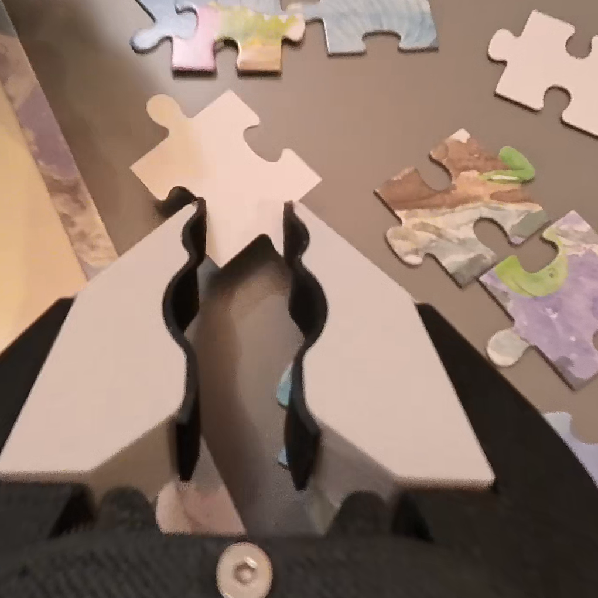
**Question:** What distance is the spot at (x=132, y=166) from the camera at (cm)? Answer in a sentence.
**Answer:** Along the camera's viewing axis, the spot at (x=132, y=166) is 16.5 centimetres out.

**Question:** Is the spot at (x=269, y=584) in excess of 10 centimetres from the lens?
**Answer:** no

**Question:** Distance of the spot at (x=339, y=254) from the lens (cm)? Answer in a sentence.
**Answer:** From the lens, the spot at (x=339, y=254) is about 10.9 centimetres away.

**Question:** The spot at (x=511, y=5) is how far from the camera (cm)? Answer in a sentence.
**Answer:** In camera coordinates, the spot at (x=511, y=5) has a depth of 20.3 centimetres.

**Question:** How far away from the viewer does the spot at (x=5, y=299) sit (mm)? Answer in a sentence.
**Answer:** Seen from the camera, the spot at (x=5, y=299) lies at a depth of 153 millimetres.

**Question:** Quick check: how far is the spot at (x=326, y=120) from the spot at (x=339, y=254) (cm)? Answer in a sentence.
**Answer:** The distance of the spot at (x=326, y=120) from the spot at (x=339, y=254) is about 9.6 centimetres.

